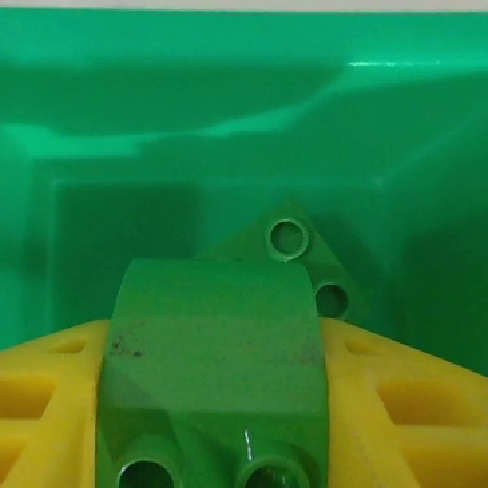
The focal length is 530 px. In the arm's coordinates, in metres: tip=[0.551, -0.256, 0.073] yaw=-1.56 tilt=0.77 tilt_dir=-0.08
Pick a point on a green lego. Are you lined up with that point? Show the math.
Green lego: at (217, 362)
Going straight down, the gripper lands at: (213, 349)
Gap right in the picture ≈ -0.001 m
Gap up in the picture ≈ -0.001 m
Picture right, in the arm's axes = (cos(yaw), sin(yaw)) = (cos(-1.56), sin(-1.56)) = (0.011, -1.000)
Picture up, in the arm's axes = (-sin(yaw), cos(yaw)) = (1.000, 0.011)
Move = gap right × picture right + gap up × picture up = -0.001 × (0.011, -1.000) + (-0.001) × (1.000, 0.011) = (-0.001, 0.001) m
Target = tip + move = (0.551, -0.256) + (-0.001, 0.001) = (0.550, -0.255) m
Distance to move = √((-0.001)² + 0.001²) = 0.001 m
Lined up (within 0.02 m)? 0.001 < 0.02, so yes
